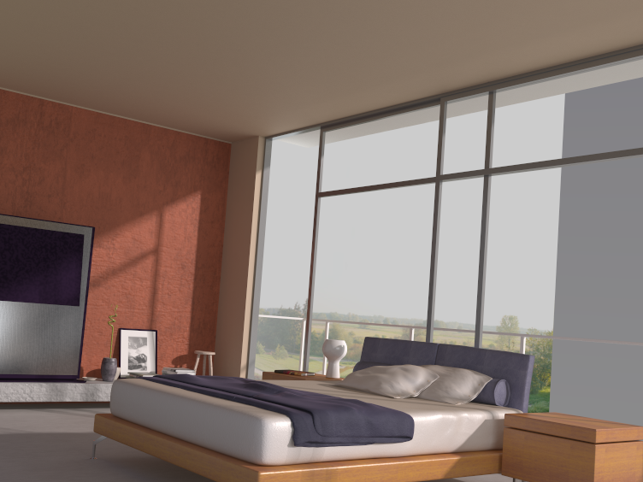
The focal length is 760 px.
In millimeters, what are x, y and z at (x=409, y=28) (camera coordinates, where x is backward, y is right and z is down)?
(-5425, 614, -1494)

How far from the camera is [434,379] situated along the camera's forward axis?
17.9ft

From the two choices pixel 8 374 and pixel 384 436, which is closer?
pixel 384 436

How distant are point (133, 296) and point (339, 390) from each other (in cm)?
363

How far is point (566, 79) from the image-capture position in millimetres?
6283

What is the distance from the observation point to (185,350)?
345 inches

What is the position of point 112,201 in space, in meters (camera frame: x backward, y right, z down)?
(-8.25, -2.30, -0.44)

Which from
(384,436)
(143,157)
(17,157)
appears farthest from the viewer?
(143,157)

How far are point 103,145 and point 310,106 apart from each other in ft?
7.85

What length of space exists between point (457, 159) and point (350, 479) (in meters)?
22.9

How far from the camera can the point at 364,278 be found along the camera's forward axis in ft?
84.1

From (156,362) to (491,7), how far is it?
5.35 metres

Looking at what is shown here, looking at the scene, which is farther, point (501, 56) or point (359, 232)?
point (359, 232)

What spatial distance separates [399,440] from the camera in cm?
434

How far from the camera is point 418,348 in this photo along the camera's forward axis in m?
6.14

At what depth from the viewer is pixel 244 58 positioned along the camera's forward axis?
6.24 metres

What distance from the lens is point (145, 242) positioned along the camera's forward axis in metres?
8.49

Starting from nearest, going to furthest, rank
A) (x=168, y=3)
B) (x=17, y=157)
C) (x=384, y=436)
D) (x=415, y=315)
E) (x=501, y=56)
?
(x=384, y=436) → (x=168, y=3) → (x=501, y=56) → (x=17, y=157) → (x=415, y=315)

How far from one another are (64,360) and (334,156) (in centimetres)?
1939

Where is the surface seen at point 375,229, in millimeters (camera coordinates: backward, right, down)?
(-25823, 1832, -385)

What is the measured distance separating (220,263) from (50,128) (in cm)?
252

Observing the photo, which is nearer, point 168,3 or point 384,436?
point 384,436

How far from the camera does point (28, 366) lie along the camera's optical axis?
711 cm
